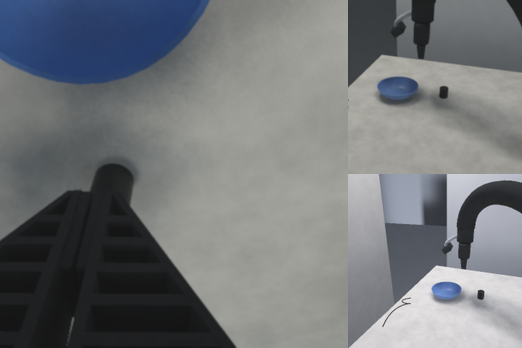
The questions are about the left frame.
What's the range from the camera to the surface at (276, 234)? Use a full sentence. -> The depth of the surface at (276, 234) is 10.1 in.
What's the range from the camera to the cylinder at (113, 180)? Use a full sentence. -> The depth of the cylinder at (113, 180) is 8.1 in.
What's the range from the camera to the surface at (277, 164)? Use a full sentence. -> The depth of the surface at (277, 164) is 8.7 in.
What's the range from the camera to the surface at (277, 269)? Use a full sentence. -> The depth of the surface at (277, 269) is 11.0 in.
What's the range from the camera to the surface at (236, 47)? Use a full sentence. -> The depth of the surface at (236, 47) is 7.0 in.
